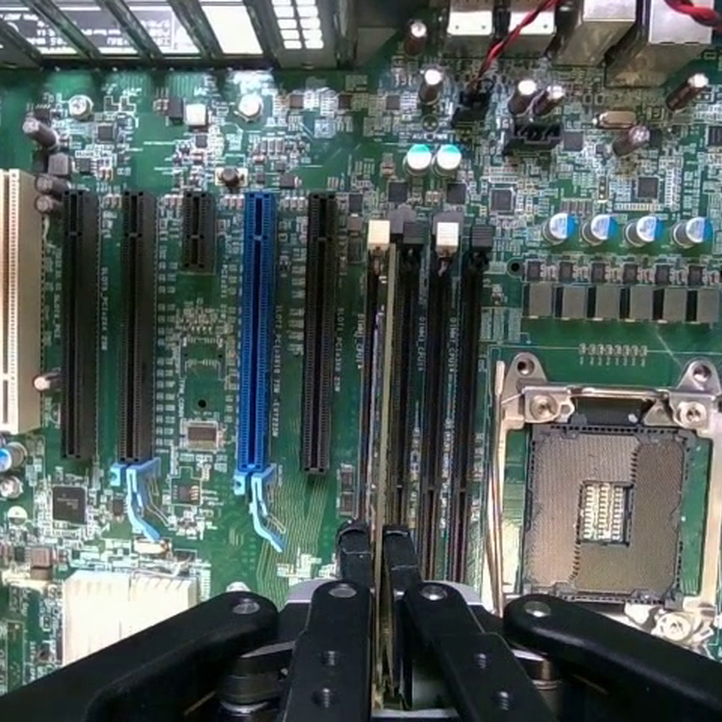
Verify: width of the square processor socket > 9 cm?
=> no
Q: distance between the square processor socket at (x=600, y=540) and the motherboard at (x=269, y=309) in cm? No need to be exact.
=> 13 cm
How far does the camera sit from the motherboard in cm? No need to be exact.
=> 20 cm
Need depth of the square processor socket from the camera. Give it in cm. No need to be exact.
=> 19 cm
